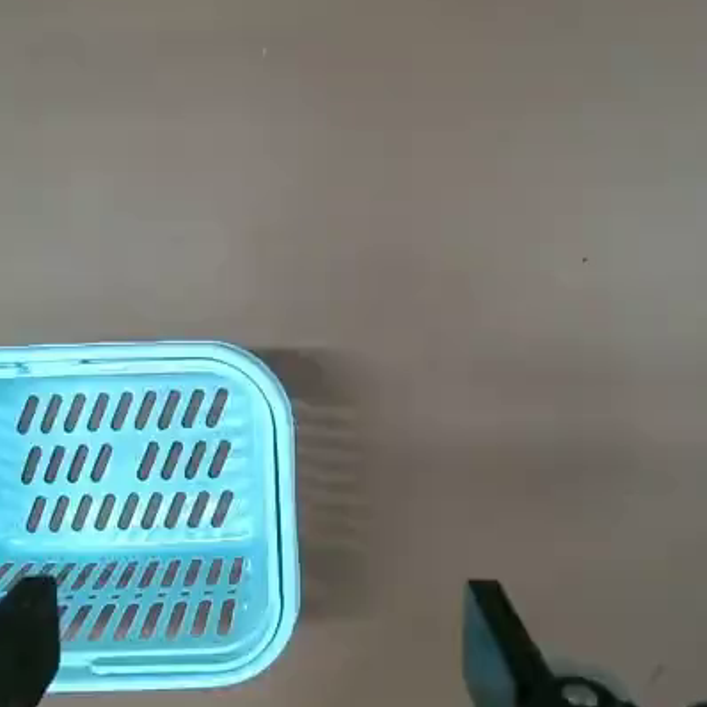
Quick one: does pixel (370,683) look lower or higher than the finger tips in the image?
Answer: lower
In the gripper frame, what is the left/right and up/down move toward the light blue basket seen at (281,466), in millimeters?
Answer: left: 10 mm, down: 52 mm
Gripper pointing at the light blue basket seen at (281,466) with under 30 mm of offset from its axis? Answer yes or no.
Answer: no
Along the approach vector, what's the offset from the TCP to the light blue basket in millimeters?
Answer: approx. 291 mm
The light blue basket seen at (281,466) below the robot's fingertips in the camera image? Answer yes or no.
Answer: no
